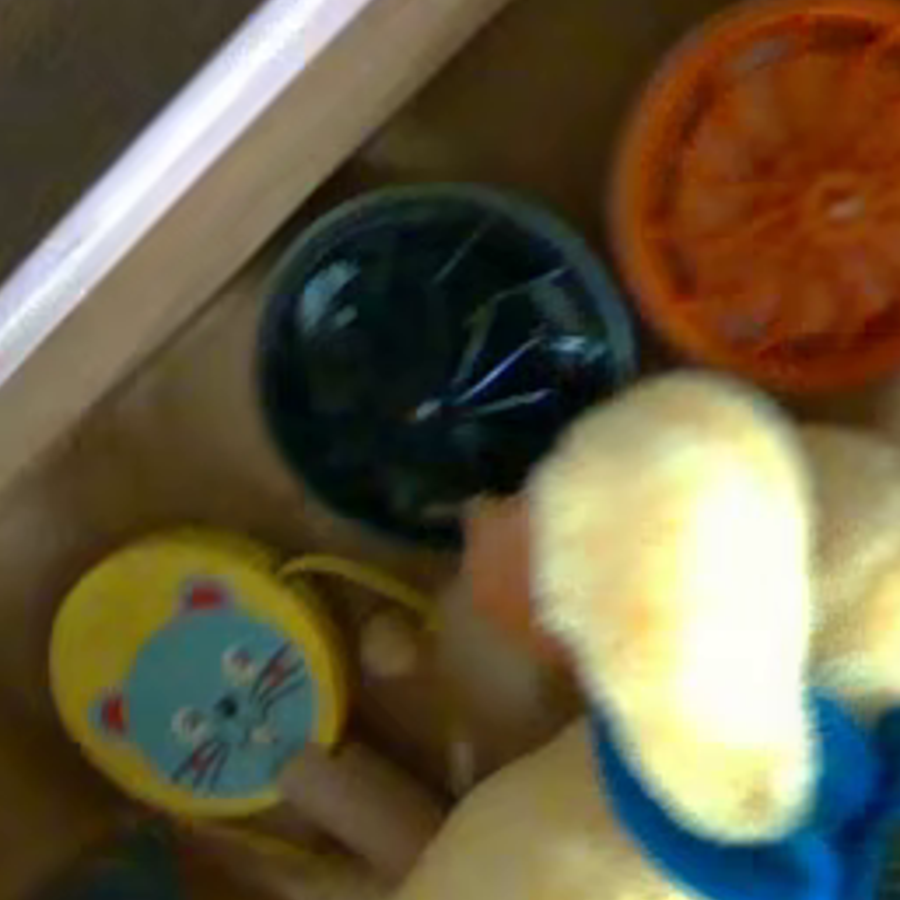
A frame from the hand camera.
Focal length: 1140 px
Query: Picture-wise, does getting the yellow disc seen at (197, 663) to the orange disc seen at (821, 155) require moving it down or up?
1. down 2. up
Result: 2
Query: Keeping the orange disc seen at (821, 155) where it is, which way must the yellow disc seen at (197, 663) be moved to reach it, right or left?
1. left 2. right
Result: 2
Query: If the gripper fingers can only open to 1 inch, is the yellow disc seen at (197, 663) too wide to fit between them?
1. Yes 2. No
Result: 1
